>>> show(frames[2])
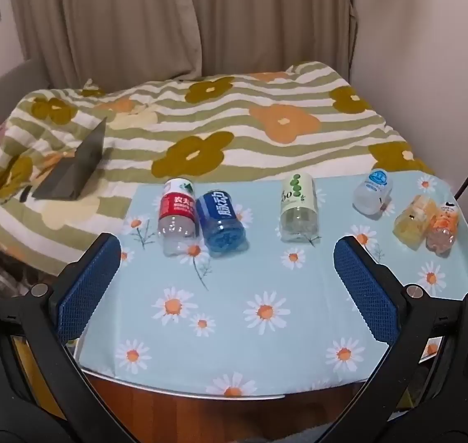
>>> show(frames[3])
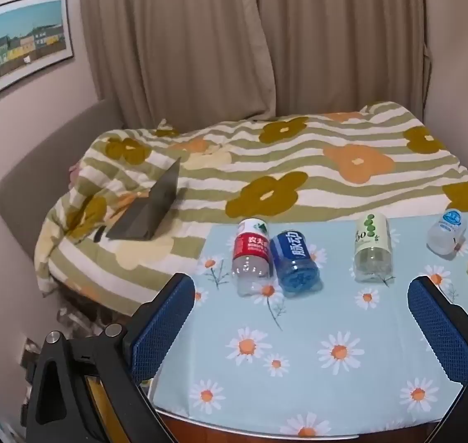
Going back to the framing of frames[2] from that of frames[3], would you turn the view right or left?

right

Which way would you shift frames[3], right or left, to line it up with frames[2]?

left

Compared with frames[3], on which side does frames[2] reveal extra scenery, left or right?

right

